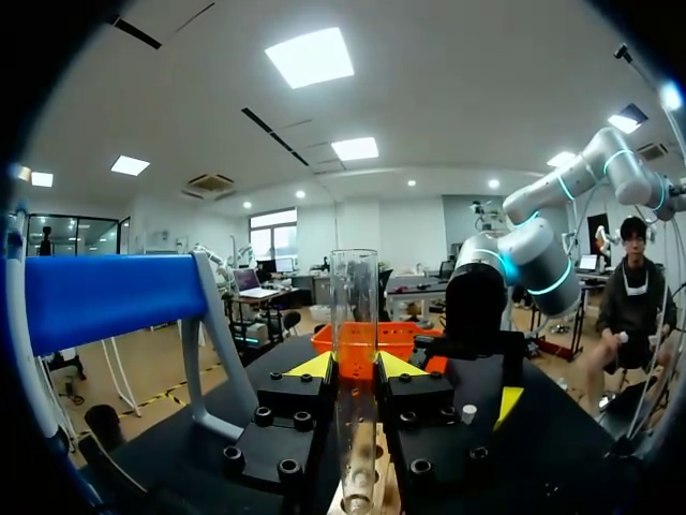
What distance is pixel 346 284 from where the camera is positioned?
0.269 feet

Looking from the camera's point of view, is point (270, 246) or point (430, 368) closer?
point (430, 368)

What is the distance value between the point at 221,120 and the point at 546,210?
2823 mm

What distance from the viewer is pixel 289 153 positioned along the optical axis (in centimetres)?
292.3

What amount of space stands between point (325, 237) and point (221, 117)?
12.423 feet

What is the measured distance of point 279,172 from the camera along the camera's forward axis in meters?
3.54

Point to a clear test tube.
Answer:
[355,321]

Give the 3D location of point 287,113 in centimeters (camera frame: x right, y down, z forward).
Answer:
(-72.1, -168.1, 196.6)

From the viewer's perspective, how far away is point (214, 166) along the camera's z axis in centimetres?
280.2

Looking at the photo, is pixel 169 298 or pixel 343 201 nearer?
pixel 169 298

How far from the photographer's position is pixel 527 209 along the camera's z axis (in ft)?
1.71

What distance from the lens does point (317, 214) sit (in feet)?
17.55

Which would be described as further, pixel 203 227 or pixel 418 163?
pixel 203 227

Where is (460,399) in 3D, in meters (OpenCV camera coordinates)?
(0.188, 0.233, 0.325)

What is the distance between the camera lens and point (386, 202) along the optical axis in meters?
5.18

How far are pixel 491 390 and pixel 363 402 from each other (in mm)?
395

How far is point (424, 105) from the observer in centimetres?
191.7

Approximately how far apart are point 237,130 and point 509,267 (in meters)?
2.90
